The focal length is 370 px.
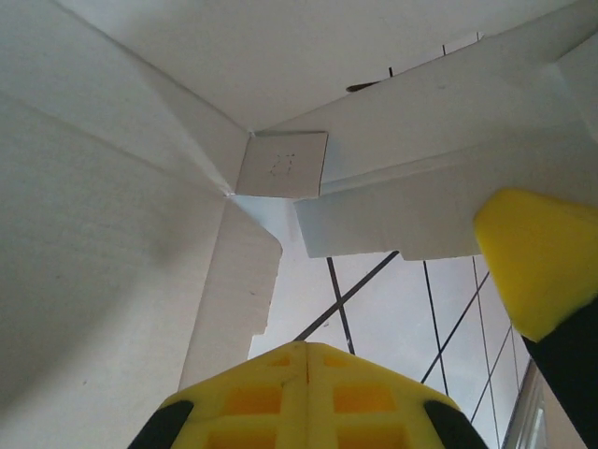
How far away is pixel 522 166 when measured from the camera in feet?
0.333

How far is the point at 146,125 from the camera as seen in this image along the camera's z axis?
0.372 ft

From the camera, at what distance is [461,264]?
0.319 meters

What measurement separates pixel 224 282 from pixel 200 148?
0.048 m

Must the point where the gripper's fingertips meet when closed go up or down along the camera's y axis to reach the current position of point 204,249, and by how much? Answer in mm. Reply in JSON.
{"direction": "up", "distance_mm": 26}

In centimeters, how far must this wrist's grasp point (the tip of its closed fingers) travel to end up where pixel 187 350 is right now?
4.9

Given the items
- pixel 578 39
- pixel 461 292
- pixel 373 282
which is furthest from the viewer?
pixel 461 292

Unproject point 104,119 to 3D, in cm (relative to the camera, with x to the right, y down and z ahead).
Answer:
(-5.5, -3.0, 10.4)

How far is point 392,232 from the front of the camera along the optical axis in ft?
0.433

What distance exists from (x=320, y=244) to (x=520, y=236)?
78 millimetres

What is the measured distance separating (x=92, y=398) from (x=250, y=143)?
0.098 metres

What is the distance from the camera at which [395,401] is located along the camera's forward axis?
6.4cm

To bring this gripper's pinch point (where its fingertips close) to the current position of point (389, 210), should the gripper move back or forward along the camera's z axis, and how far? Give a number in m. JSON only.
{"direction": "forward", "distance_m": 0.037}

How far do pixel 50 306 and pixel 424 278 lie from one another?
0.751ft

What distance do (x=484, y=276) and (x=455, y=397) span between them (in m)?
0.125

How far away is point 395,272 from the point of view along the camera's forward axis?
23.0 centimetres

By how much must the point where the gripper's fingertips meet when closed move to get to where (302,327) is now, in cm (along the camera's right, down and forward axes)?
(0.1, 1.1, 7.2)

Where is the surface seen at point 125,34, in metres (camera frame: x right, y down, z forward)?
(-0.050, -0.056, 0.107)

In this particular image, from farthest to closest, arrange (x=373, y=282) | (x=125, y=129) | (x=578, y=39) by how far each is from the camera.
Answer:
(x=373, y=282) → (x=125, y=129) → (x=578, y=39)

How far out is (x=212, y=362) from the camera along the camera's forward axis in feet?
0.428

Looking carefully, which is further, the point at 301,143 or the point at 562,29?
the point at 301,143

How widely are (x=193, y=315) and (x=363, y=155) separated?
0.080 m

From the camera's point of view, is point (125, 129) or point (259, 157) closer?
point (125, 129)

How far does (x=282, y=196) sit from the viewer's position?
0.126m

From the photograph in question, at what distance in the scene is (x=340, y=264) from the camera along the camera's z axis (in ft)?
0.615

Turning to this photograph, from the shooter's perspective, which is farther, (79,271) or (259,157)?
(259,157)

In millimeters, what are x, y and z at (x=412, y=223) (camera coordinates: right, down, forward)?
(39, -1, 126)
